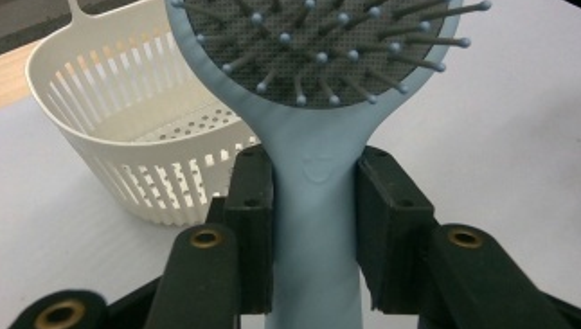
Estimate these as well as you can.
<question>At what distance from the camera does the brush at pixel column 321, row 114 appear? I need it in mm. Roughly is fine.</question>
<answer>approx. 87 mm</answer>
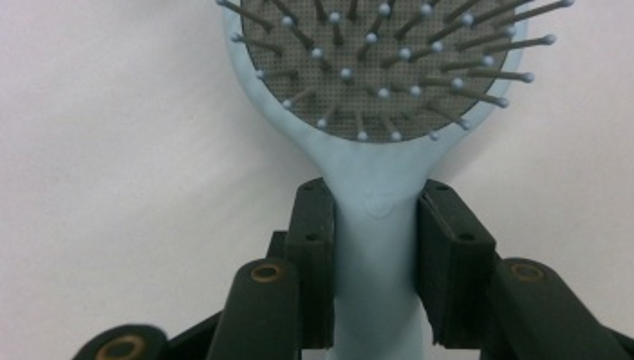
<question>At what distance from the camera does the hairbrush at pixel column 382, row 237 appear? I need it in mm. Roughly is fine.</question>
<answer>approx. 88 mm</answer>
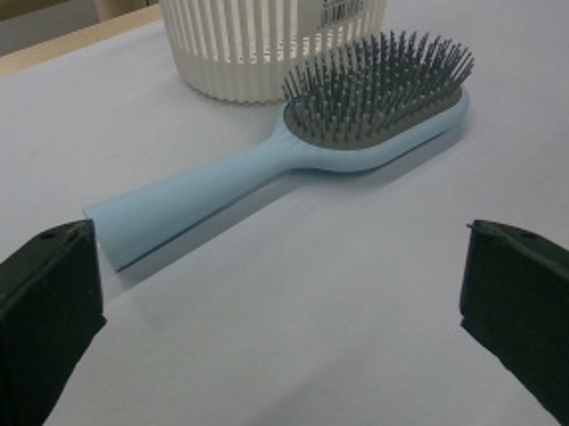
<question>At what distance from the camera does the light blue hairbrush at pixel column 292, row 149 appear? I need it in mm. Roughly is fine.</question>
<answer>approx. 227 mm</answer>
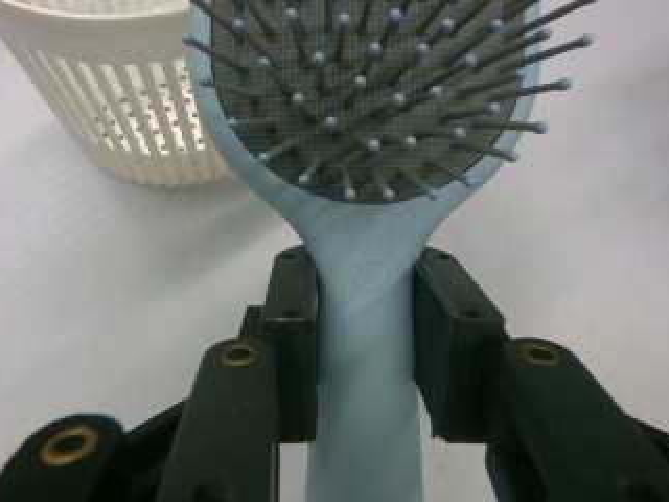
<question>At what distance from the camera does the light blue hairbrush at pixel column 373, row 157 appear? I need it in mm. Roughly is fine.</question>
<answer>approx. 85 mm</answer>
